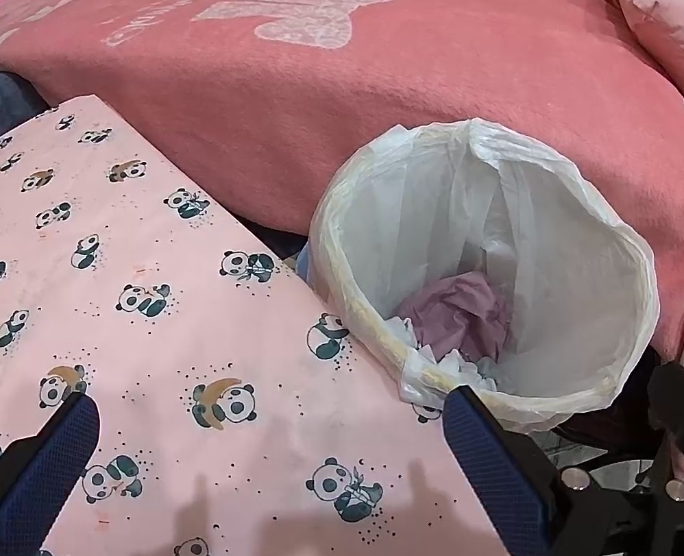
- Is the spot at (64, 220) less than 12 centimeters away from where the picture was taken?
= Nope.
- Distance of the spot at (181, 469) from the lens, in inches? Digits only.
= 7.3
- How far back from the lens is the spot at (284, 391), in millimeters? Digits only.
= 215
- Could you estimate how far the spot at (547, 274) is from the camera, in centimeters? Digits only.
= 37.1
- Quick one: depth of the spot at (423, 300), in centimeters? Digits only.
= 44.6
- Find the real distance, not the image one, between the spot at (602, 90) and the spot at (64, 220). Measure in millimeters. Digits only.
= 552
